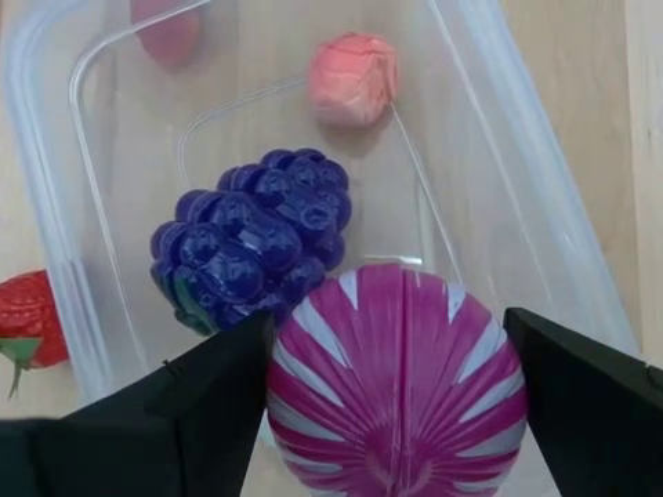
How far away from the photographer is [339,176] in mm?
138

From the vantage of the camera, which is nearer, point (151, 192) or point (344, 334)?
point (344, 334)

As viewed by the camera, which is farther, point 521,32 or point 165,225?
point 521,32

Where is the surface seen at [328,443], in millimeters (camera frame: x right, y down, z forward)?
(-1, 35, 80)

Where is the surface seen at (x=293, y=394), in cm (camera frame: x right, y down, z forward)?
(-0.7, 2.7, 8.3)

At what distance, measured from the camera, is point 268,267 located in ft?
0.37

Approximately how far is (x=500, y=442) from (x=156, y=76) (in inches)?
6.44

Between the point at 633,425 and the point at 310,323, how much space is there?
0.05 meters

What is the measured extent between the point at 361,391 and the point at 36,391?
13.9 cm

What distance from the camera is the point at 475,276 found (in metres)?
0.15

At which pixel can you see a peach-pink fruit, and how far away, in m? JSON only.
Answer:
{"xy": [352, 79], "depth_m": 0.132}

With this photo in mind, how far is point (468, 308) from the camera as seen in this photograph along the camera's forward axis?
3.43 inches

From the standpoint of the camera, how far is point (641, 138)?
0.494 feet

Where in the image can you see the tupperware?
[64,207]

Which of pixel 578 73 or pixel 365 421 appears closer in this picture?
pixel 365 421

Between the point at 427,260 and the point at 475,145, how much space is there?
0.04 m

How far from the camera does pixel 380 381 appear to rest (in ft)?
0.26

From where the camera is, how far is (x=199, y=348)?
83 millimetres

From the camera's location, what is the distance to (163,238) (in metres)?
0.12
